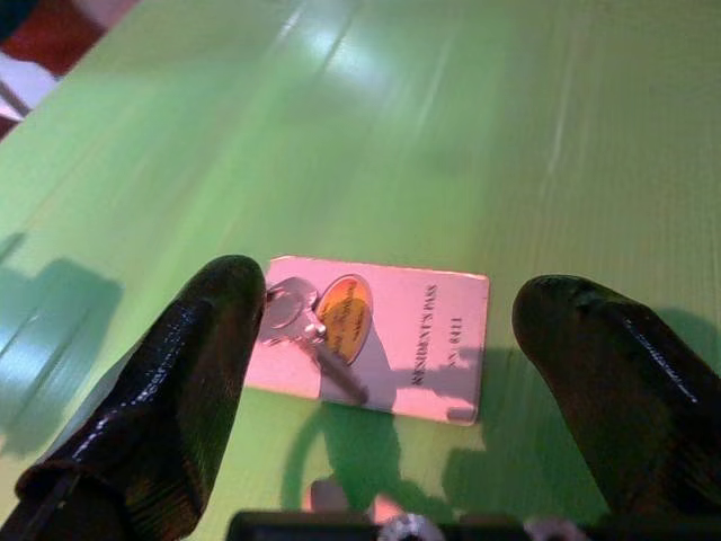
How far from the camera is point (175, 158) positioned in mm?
232

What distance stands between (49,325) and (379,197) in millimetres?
152

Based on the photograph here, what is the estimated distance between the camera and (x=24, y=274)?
0.22 meters

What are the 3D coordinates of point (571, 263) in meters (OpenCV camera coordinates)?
(0.070, -0.001, 0.154)

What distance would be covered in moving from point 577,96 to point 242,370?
176 millimetres

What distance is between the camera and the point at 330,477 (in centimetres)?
13.6

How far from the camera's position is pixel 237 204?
0.672ft

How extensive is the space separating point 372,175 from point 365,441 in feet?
0.35

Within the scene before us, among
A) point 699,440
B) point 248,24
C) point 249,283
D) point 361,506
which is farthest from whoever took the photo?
point 248,24

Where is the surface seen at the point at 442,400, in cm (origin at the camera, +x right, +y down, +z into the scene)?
(2.4, 4.0, 13.7)

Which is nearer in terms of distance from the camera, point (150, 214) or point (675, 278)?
point (675, 278)

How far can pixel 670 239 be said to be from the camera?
0.493 ft

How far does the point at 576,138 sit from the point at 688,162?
39mm

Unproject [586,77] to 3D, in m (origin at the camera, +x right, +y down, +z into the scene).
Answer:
(0.095, -0.081, 0.194)

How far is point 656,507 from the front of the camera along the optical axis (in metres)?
0.07

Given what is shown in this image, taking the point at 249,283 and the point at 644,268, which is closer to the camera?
the point at 249,283

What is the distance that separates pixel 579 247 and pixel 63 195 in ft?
0.81

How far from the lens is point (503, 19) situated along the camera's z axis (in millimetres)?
226

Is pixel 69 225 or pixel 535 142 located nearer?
pixel 535 142

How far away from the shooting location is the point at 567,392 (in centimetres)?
8.8

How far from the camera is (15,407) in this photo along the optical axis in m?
0.18

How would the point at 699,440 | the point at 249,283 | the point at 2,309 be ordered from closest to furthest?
the point at 699,440 → the point at 249,283 → the point at 2,309

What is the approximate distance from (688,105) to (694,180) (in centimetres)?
3.7
